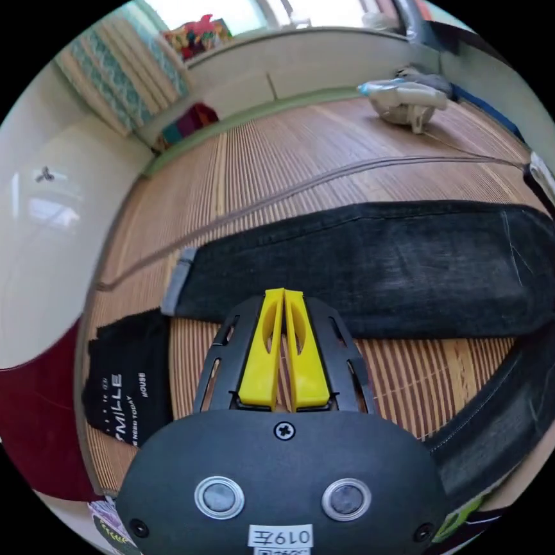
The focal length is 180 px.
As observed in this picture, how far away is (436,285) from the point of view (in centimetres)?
27.1

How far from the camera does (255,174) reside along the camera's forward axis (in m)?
0.64

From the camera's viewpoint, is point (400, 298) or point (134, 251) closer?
point (400, 298)

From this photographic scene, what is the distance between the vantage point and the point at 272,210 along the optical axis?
1.651 ft

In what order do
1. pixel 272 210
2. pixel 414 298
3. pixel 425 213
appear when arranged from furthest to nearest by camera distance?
pixel 272 210 → pixel 425 213 → pixel 414 298

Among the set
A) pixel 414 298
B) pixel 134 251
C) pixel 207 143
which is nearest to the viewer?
pixel 414 298

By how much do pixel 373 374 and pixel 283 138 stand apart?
3.188 feet

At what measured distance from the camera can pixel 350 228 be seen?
1.237 feet

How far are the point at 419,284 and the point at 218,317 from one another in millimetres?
427

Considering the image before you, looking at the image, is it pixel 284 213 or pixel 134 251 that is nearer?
pixel 284 213

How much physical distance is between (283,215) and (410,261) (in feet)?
1.08

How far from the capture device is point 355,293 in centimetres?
31.1

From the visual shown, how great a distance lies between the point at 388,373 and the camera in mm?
248

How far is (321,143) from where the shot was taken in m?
0.63

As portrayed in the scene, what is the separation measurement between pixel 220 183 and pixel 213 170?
0.528 ft

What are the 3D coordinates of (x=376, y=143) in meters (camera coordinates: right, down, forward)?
(0.387, -0.540, 0.545)

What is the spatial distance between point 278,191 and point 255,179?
0.469ft

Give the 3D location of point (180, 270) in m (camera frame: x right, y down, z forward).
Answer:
(-0.291, -0.025, 0.501)

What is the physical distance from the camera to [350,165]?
508 mm

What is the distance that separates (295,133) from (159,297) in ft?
3.04

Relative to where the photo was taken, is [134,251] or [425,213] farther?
[134,251]

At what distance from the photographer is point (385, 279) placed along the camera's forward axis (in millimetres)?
307

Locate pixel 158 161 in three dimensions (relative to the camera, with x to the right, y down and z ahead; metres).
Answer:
(-1.054, -1.054, 1.229)
